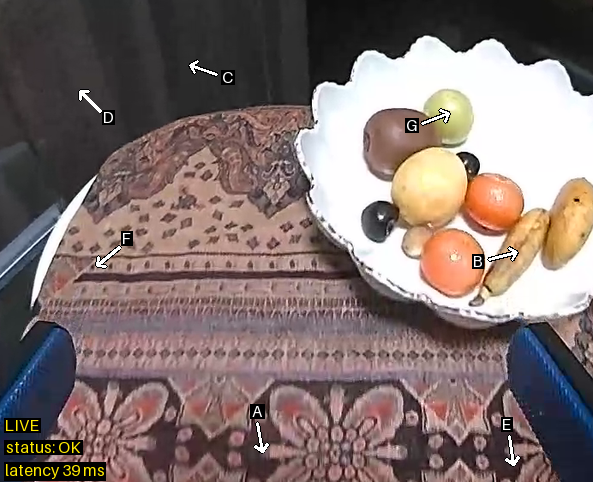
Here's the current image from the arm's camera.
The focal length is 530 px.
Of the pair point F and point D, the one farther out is point D.
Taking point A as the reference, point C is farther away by 11 inches.
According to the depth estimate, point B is 14 inches from the camera.
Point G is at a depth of 17 inches.
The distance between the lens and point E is 12 inches.
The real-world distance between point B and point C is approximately 17 inches.
